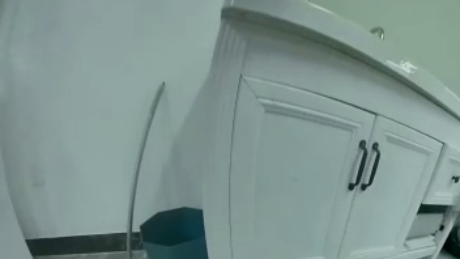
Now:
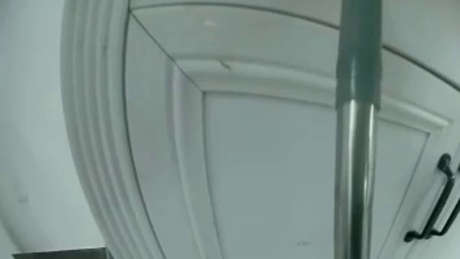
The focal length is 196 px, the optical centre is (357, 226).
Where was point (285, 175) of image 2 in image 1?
[291, 144]
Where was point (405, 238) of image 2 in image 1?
[348, 188]
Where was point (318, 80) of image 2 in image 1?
[305, 109]
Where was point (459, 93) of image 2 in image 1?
[364, 111]
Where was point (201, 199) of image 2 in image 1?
[258, 149]
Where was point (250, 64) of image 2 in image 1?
[284, 103]
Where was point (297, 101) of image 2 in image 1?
[298, 116]
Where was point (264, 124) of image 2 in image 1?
[286, 123]
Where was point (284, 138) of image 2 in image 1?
[292, 129]
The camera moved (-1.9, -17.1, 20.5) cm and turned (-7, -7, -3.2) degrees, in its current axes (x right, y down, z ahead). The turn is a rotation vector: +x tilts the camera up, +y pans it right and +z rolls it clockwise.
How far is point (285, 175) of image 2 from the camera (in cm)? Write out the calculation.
In image 1: (291, 144)
Lens distortion: too large to triangulate
Estimated depth ≈ 14.1 cm
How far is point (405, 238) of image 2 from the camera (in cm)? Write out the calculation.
In image 1: (348, 188)
Lens distortion: small
Corrected for the turn = (348, 188) rotated by (7, 7, 3.2) degrees = (375, 162)
Parallax in y = 162 - 238 = -76 px
Pixels from centre = 162 - 226 = -64 px
Depth = (focal length * move down - pixels from centre * move ahead) / parallax = (196 * (-17.1) - (-64) * 20.5) / (-76) = (-3351.6 - (-1312)) / (-76) = -2039.6 / (-76) = 26.8 cm
